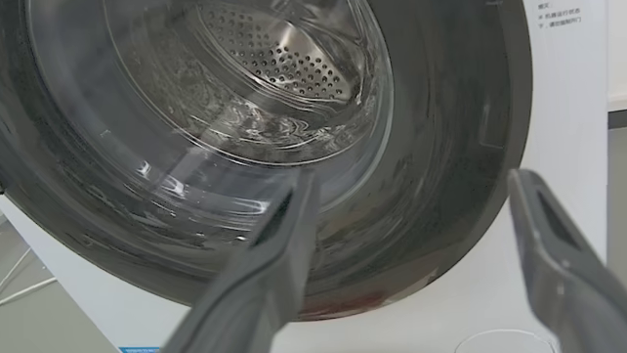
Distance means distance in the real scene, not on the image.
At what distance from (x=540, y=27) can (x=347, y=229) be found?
0.24 metres

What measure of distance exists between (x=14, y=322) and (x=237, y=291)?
126.1 centimetres

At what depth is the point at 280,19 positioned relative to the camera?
0.41 m

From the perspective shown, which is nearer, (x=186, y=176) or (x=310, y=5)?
(x=310, y=5)

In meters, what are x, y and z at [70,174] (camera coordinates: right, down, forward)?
(-0.223, -0.003, 0.500)

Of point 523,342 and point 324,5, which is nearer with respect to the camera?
point 324,5

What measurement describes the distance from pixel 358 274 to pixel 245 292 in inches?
14.67

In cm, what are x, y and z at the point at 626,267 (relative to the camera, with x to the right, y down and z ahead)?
(47.5, 14.1, 67.5)

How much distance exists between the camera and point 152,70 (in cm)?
47.7

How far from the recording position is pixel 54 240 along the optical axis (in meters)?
0.60

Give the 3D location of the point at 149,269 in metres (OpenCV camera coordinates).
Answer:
(-0.163, 0.093, 0.534)

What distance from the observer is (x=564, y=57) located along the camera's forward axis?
1.051 feet

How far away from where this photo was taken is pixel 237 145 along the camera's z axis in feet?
1.64

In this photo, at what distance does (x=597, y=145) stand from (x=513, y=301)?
0.21 m

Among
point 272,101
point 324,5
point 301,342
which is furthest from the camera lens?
point 301,342

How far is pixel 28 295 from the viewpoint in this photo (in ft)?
4.01

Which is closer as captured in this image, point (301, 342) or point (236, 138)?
point (236, 138)

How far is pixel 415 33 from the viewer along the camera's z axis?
31.1 cm

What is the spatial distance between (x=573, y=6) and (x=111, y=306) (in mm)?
615

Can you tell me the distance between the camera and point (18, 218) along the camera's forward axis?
0.59 meters

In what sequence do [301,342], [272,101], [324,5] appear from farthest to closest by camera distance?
[301,342] > [272,101] > [324,5]

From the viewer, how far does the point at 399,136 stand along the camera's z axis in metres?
0.38

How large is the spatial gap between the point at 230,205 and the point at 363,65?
0.20 meters
